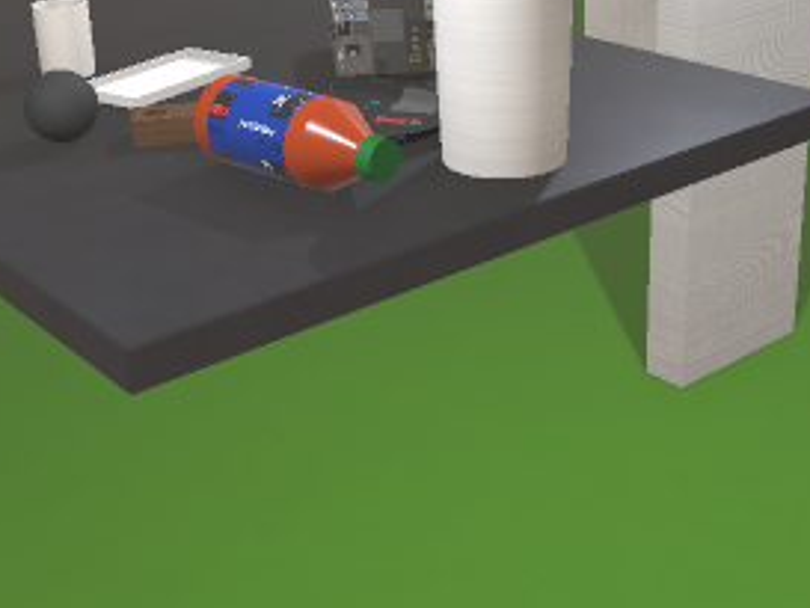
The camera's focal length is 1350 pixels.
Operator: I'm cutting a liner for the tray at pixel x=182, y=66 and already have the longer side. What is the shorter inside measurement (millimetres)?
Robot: 74
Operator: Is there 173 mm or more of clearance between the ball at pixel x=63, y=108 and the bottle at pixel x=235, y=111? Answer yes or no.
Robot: no
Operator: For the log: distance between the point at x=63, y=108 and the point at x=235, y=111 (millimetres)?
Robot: 161
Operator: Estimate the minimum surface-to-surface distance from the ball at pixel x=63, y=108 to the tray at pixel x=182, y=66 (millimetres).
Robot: 62
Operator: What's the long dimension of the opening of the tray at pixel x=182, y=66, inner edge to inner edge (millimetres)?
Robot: 141
